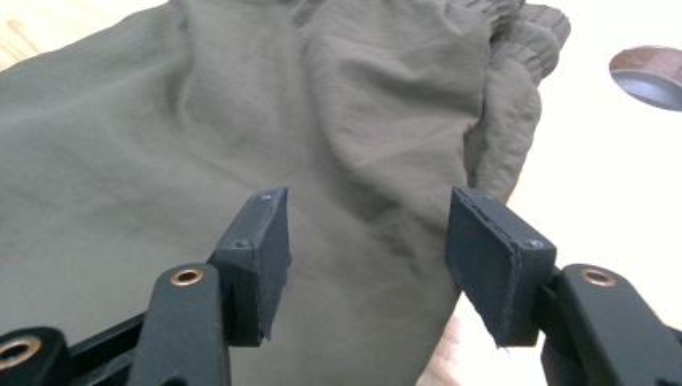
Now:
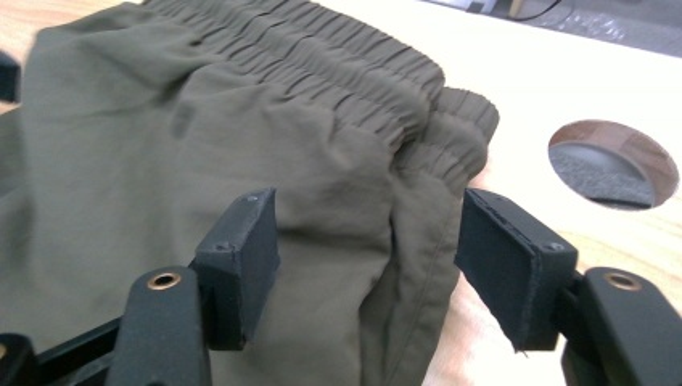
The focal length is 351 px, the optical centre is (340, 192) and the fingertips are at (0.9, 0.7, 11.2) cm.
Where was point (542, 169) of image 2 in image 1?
[603, 81]
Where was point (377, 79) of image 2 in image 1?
out of view
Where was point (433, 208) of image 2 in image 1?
[517, 82]
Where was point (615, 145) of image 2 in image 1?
[669, 72]
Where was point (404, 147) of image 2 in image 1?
[494, 37]
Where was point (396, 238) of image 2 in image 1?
[486, 103]
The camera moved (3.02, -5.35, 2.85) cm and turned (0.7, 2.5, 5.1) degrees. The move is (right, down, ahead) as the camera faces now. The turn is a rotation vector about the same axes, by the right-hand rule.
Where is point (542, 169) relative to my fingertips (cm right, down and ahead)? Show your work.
Match in image 1: (603, 81)
Lens distortion: small
With the camera's turn undone = (603, 81) rotated by (-0.7, -2.5, -5.1) degrees = (569, 67)
Shift in y = 67 - 169 = -102 px
Pixels from centre = 67 - 192 = -125 px
Depth = (focal length * move down - pixels from centre * move ahead) / shift = (351 * (-5.35) - (-125) * 2.85) / (-102) = (-1877.85 - (-356.25)) / (-102) = -1521.6 / (-102) = 14.9 cm
Right of the camera = (x - centre x) * depth / focal length = (542 - 340) * 14.9 / 351 = 8.6 cm
Down from the camera = (y - centre y) * depth / focal length = (169 - 192) * 14.9 / 351 = -1.0 cm
From the fingertips = (right, down, depth) - fingertips = (8.6, -1.0, 14.9) - (0.9, 0.7, 11.2) = (7.7, -1.7, 3.7) cm
Would closing now pinch that exact spot? no
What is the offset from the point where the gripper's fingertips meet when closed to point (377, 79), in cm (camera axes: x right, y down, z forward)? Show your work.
Match in image 1: out of view, so can't triangulate
Depth ~ 15.3 cm
Right of the camera = (x - centre x) * depth / focal length = (377 - 340) * 15.3 / 351 = 1.6 cm
Down from the camera = (y - centre y) * depth / focal length = (79 - 192) * 15.3 / 351 = -4.9 cm
From the fingertips = (right, down, depth) - fingertips = (1.6, -4.9, 15.3) - (0.9, 0.7, 11.2) = (0.7, -5.6, 4.1) cm
Would closing now pinch that exact spot? no
